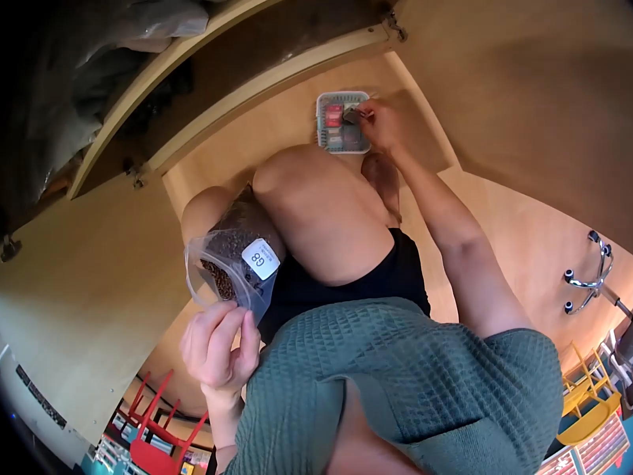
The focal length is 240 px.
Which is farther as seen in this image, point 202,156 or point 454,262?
point 202,156

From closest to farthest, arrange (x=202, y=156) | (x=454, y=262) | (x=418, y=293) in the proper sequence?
(x=454, y=262)
(x=418, y=293)
(x=202, y=156)

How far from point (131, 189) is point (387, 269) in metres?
0.651

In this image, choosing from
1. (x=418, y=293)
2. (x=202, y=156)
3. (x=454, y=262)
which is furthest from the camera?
(x=202, y=156)

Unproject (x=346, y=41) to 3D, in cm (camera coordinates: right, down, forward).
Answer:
(5.7, -46.7, 43.8)

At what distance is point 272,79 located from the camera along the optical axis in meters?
0.495

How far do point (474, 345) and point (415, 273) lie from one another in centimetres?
26.8

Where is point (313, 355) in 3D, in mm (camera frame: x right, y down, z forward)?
(-6, 127, 241)

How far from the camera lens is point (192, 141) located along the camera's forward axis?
571 millimetres

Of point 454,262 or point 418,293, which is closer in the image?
point 454,262

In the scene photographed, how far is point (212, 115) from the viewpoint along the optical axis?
0.541 meters

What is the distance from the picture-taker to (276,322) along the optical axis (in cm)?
41.4

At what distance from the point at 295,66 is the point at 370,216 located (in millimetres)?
419

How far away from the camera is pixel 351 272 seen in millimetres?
346

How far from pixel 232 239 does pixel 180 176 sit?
0.640 m

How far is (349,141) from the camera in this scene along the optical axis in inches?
23.12

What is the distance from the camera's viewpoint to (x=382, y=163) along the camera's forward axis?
59.8 centimetres

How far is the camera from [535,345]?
0.428 feet

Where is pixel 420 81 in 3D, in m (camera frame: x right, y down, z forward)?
(0.232, -0.364, 0.440)

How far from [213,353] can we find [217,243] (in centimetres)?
11.3

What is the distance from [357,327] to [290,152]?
0.220 m

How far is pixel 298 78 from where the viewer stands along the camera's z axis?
1.840ft
